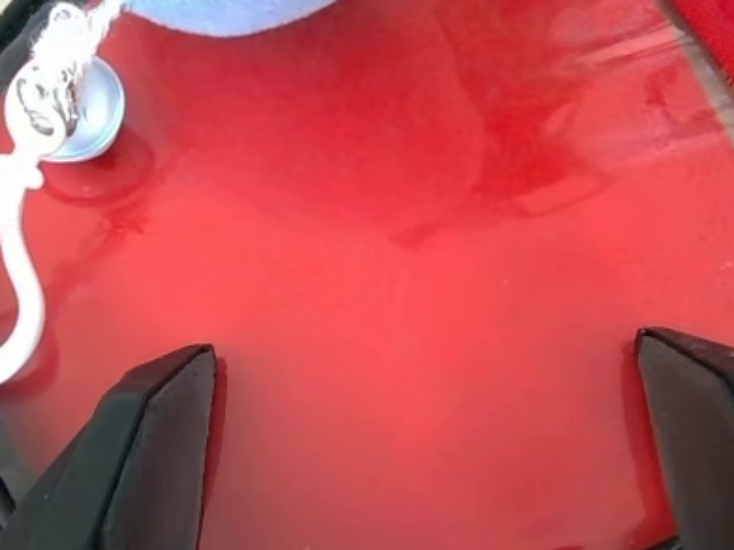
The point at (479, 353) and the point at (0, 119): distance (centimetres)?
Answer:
11.4 centimetres
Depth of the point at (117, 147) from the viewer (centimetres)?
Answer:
15.7 centimetres
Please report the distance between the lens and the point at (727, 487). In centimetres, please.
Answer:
9.3 centimetres
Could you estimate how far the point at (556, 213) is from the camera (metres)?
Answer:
0.151 metres
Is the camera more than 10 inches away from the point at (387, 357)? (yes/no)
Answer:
no
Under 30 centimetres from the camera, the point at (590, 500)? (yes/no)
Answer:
yes
